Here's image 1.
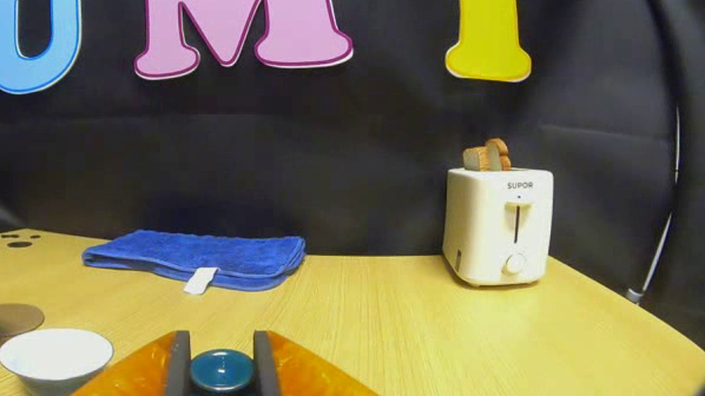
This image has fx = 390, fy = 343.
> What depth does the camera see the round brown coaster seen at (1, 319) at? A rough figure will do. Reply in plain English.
The depth at the round brown coaster seen at (1, 319) is 254 mm.
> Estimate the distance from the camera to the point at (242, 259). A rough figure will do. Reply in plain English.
The point at (242, 259) is at a depth of 545 mm.
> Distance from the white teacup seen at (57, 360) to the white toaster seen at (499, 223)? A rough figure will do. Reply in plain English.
The white teacup seen at (57, 360) lies at a distance from the white toaster seen at (499, 223) of about 452 mm.
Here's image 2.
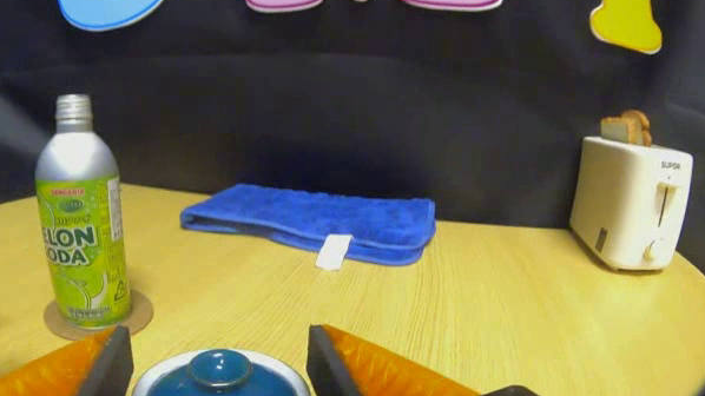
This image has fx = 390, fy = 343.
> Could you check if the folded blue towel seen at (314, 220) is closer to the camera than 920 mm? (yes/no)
yes
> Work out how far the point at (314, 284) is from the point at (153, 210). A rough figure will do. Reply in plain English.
The vector from the point at (314, 284) to the point at (153, 210) has a length of 376 mm.
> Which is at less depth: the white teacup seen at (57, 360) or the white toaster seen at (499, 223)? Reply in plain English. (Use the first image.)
Of the white teacup seen at (57, 360) and the white toaster seen at (499, 223), the lower depth value goes to the white teacup.
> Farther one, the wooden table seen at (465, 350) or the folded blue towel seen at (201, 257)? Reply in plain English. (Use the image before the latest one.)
Of the wooden table seen at (465, 350) and the folded blue towel seen at (201, 257), the more distant from the viewpoint is the folded blue towel.
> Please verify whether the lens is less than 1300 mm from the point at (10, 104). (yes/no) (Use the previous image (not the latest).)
yes
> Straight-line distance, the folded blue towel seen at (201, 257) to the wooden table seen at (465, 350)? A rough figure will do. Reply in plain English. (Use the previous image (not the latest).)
The estimated distance from the wooden table seen at (465, 350) to the folded blue towel seen at (201, 257) is 431 mm.
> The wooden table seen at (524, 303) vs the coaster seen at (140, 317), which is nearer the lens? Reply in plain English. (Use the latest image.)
Between the wooden table seen at (524, 303) and the coaster seen at (140, 317), the lens is nearest to the coaster.
